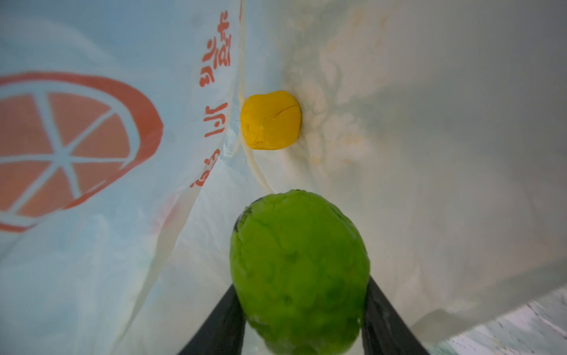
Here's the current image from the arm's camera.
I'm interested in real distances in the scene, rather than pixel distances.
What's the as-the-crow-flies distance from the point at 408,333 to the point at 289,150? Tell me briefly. About 10.5 inches.
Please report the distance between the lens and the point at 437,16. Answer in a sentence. It's roughly 4.5 inches from the lens.
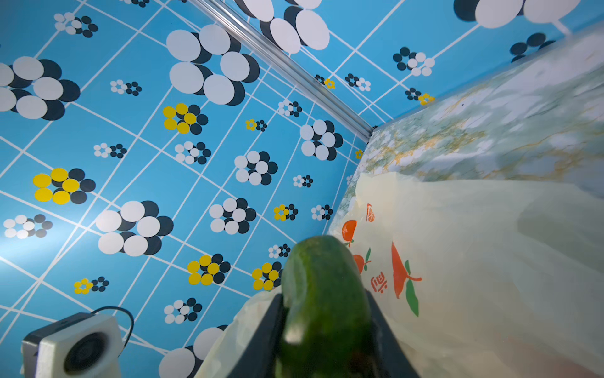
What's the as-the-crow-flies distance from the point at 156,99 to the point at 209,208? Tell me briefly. About 11.4 inches.
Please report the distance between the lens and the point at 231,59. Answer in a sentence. It's roughly 23.6 inches from the lens.
